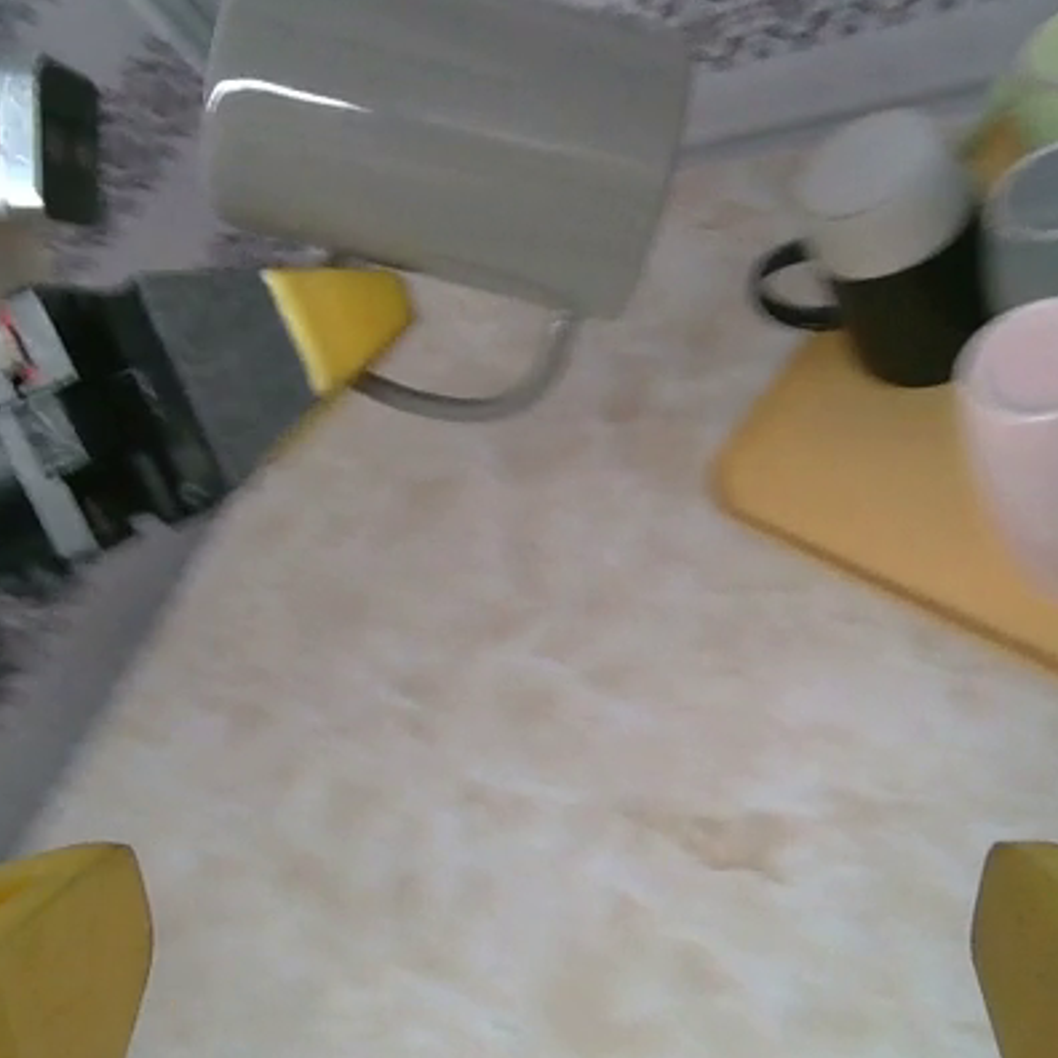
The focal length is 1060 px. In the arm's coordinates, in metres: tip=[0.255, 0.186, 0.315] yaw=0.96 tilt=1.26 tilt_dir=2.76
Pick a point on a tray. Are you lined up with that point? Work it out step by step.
Tray: pixel (904, 546)
Where the gripper would land if lowered vertically: below the picture
Gap right in the picture ≈ -0.019 m
Gap up in the picture ≈ 0.252 m
Picture right, in the arm's axes = (cos(yaw), sin(yaw)) = (cos(0.96), sin(0.96)) = (0.574, 0.819)
Picture up, in the arm's axes = (-sin(yaw), cos(yaw)) = (-0.819, 0.574)
Move = gap right * picture right + gap up * picture up = -0.019 * (0.574, 0.819) + 0.252 * (-0.819, 0.574) = (-0.217, 0.129) m
New position = tip + move = (0.255, 0.186) + (-0.217, 0.129) = (0.038, 0.315) m
Distance to move = sqrt((-0.217)^2 + 0.129^2) = 0.252 m
Lined up (within 0.02 m)? 0.252 >= 0.02, so no
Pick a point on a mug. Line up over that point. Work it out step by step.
Mug: pixel (439, 124)
Where the gripper would land if lowered vertically: below the picture
Gap right in the picture ≈ -0.042 m
Gap up in the picture ≈ 0.200 m
Picture right, in the arm's axes = (cos(yaw), sin(yaw)) = (cos(0.96), sin(0.96)) = (0.574, 0.819)
Picture up, in the arm's axes = (-sin(yaw), cos(yaw)) = (-0.819, 0.574)
Move = gap right * picture right + gap up * picture up = -0.042 * (0.574, 0.819) + 0.200 * (-0.819, 0.574) = (-0.188, 0.080) m
New position = tip + move = (0.255, 0.186) + (-0.188, 0.080) = (0.067, 0.266) m
Distance to move = sqrt((-0.188)^2 + 0.080^2) = 0.204 m
Lined up to begin with (within 0.02 m)? 0.204 >= 0.02, so no
